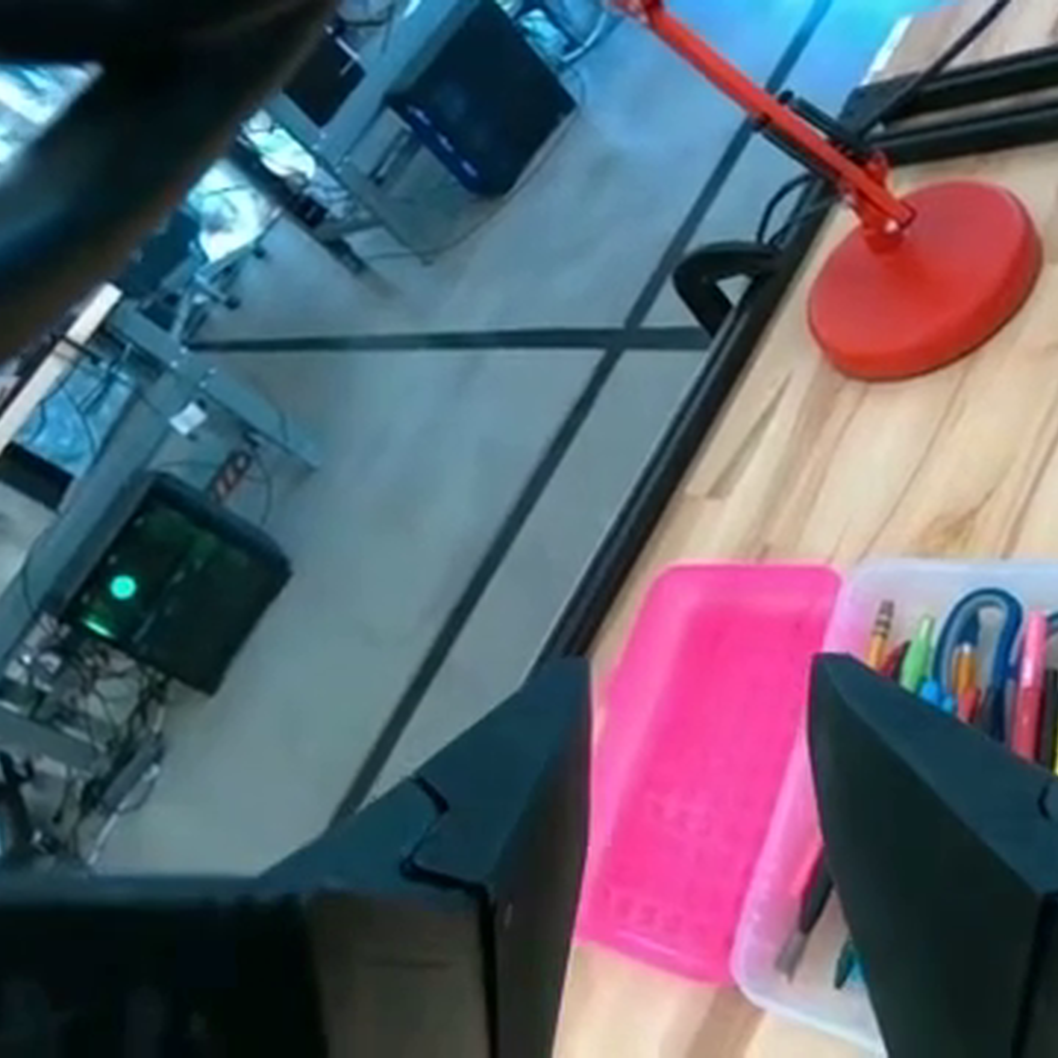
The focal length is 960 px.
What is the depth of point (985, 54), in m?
0.694
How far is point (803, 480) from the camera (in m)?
0.595
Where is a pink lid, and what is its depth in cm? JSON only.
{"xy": [706, 695], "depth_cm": 54.4}
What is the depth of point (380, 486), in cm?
287.7
